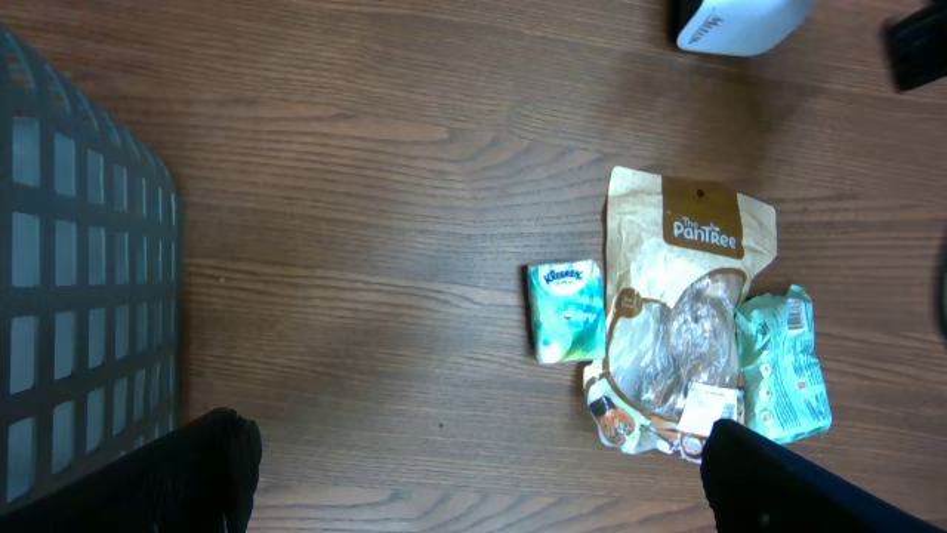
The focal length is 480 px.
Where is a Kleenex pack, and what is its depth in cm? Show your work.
Position in the image: (564, 308)
Opposite edges: (561, 263), (569, 361)
Size in pixels = √((569 − 561)² + (361 − 263)²) = 98 px
True size ≈ 7.5 cm
Depth = focal length × true size ÷ size in pixels = 480 × 7.5 ÷ 98 = 36.7 cm
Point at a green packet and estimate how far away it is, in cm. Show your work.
Position in the image: (782, 363)
Opposite edges: (766, 294), (793, 441)
Size in pixels = √((793 − 766)² + (441 − 294)²) = 149 px
True size ≈ 12.0 cm
Depth = focal length × true size ÷ size in pixels = 480 × 12.0 ÷ 149 = 38.7 cm
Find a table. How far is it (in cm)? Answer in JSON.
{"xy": [355, 176], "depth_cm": 37.0}
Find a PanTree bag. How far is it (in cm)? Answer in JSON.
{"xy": [696, 253], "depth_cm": 37.6}
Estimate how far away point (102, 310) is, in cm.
21.2
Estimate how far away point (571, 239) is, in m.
0.394
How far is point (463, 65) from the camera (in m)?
0.385
